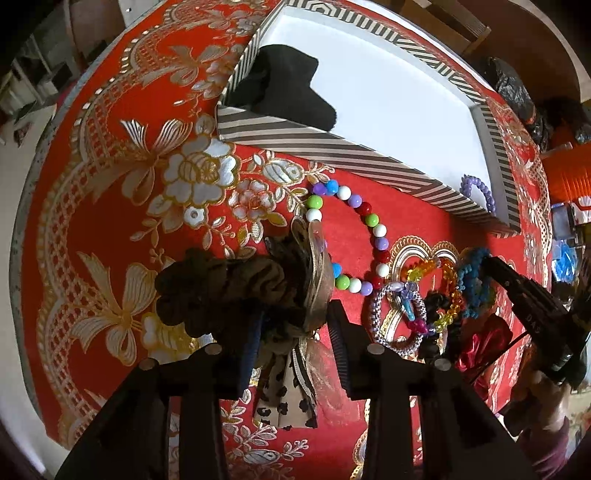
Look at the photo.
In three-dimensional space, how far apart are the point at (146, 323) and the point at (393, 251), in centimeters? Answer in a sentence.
Measured in 3D, the distance from the point at (146, 323) to the point at (393, 251) is 17.6 centimeters.
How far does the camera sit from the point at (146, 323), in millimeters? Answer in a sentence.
Measured from the camera, the point at (146, 323) is 110 millimeters away.
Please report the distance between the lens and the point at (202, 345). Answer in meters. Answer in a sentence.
The depth of the point at (202, 345) is 0.118 meters.
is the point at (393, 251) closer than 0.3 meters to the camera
Yes.
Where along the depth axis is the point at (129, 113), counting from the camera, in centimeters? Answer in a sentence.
The camera is separated from the point at (129, 113) by 11.8 centimeters.
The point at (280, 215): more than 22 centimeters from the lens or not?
No.
